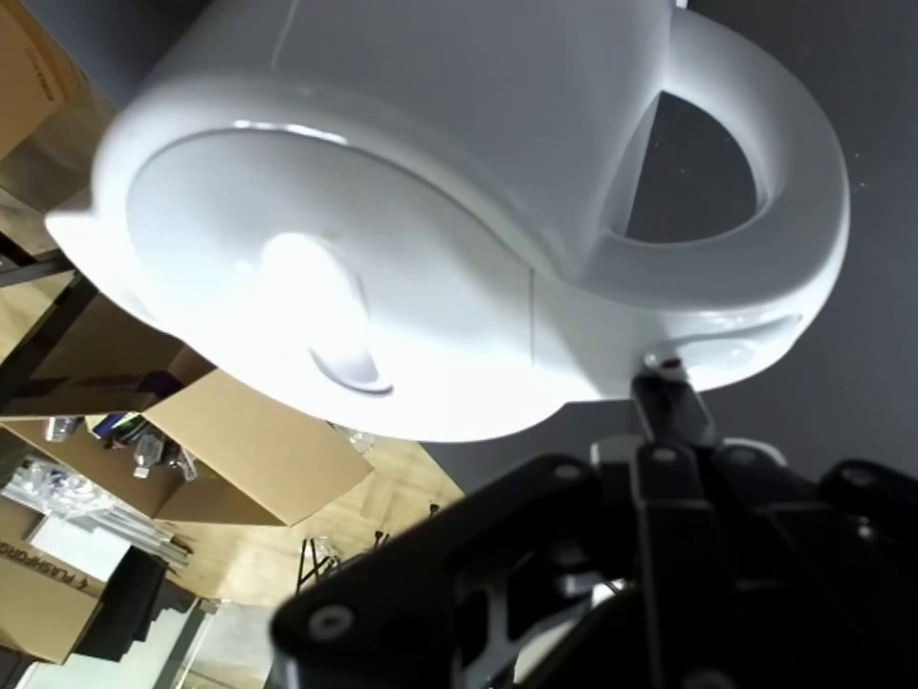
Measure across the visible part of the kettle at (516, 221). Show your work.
Physical span ≈ 19.5 cm
Opposite edges: (46, 221), (850, 221)
Span in pixels = 850 - 46 = 804 px
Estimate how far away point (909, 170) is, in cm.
30.5
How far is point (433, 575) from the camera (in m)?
0.094
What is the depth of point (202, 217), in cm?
14.7
